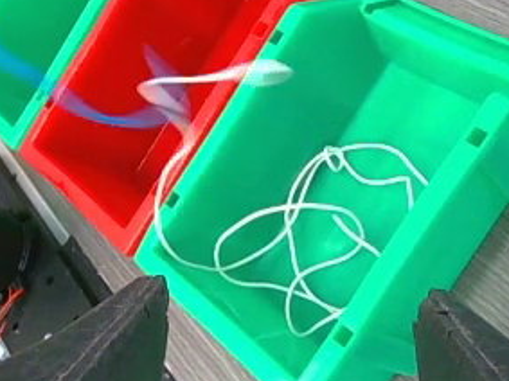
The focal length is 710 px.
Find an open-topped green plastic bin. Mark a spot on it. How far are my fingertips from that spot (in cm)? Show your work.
Where the fingertips would meet: at (288, 302), depth ≈ 14.9 cm
Open-topped green plastic bin: at (396, 74), depth ≈ 37.1 cm
Ahead = object depth - fingertip depth = 37.1 - 14.9 = 22.2 cm
Right of the fingertips ≈ 5.3 cm
Down from the fingertips ≈ -9.3 cm
Total distance = √(ahead² + right² + down²) = √(22.2² + 5.3² + (-9.3)²) = 24.6 cm
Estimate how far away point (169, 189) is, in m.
0.33
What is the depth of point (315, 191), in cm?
37.3
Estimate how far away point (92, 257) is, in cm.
45.6
